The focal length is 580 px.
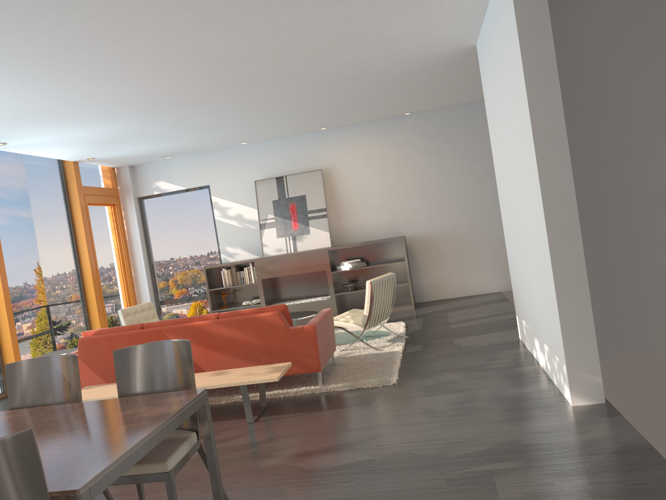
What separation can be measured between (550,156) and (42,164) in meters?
7.57

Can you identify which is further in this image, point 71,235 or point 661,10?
point 71,235

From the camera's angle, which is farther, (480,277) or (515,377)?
(480,277)

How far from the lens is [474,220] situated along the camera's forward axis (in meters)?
9.59

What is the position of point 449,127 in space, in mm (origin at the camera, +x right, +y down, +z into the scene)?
(1928, -1942, 9578)

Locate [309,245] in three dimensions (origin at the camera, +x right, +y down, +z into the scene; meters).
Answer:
(-0.39, 0.01, 9.69)

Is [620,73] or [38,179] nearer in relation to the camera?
[620,73]

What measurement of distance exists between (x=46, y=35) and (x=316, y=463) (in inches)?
139

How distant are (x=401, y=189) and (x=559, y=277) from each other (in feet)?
19.5

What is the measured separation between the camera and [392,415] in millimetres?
4347

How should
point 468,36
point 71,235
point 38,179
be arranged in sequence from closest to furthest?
point 468,36, point 38,179, point 71,235

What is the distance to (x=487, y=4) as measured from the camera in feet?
16.2

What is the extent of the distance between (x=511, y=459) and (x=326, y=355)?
2517 millimetres

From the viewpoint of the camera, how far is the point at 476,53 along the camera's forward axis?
645cm

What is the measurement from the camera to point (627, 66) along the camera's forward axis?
15.6 feet

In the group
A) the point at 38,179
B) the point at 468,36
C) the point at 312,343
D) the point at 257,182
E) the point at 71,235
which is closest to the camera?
the point at 312,343

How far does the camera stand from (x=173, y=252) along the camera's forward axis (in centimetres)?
1054

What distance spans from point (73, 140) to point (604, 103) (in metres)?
6.40

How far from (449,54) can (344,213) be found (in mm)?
4085

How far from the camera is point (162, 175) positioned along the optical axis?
10.4 metres

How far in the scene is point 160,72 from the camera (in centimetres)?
538

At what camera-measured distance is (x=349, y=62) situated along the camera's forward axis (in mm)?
6033

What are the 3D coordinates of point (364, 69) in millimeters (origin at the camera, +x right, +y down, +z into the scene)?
(349, -1939, 6374)
